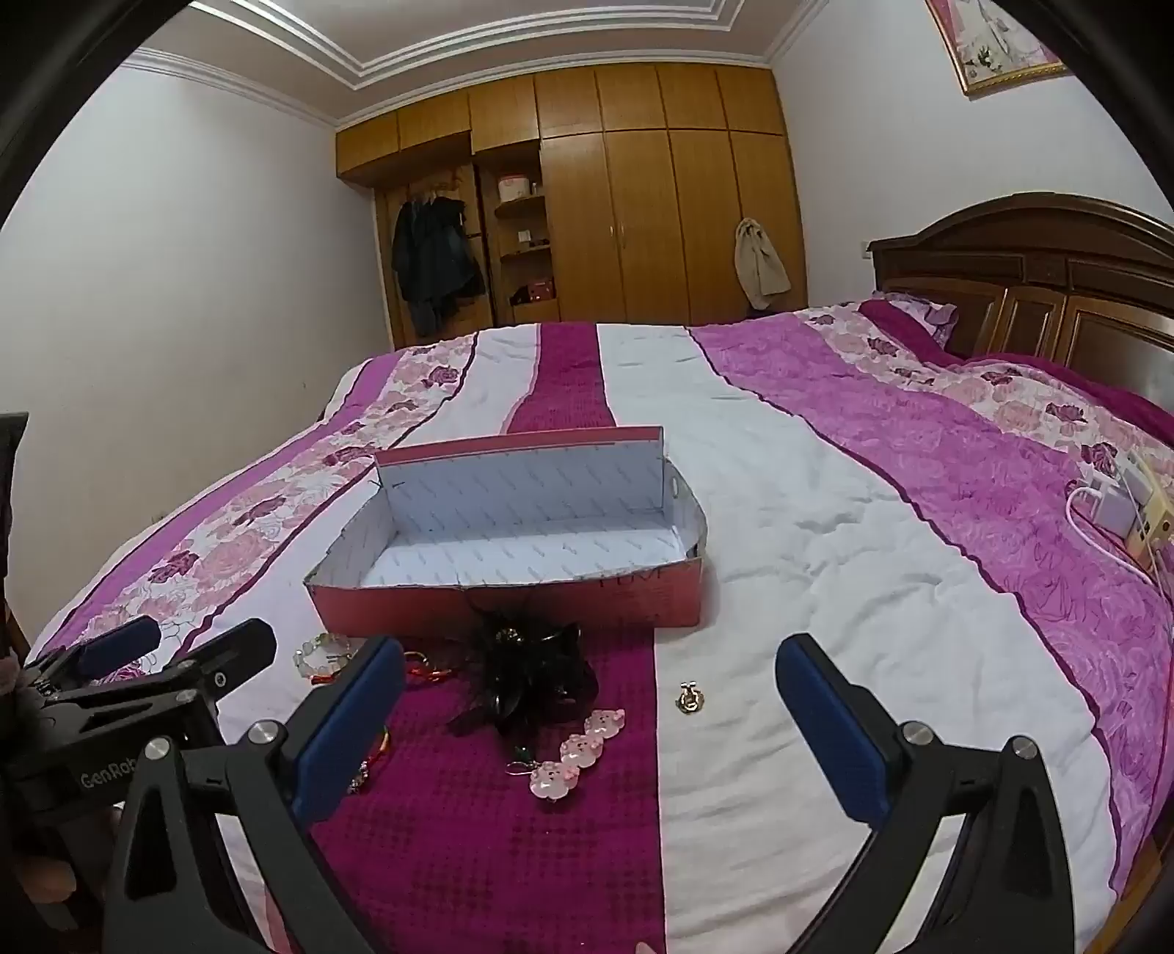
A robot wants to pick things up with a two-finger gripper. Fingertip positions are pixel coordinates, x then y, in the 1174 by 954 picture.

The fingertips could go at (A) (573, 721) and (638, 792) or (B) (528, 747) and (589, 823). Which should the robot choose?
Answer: B

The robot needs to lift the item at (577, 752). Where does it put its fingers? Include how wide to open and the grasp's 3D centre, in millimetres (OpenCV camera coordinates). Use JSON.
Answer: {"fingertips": [[521, 755], [613, 790]], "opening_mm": 48, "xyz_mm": [-10, 122, 182]}

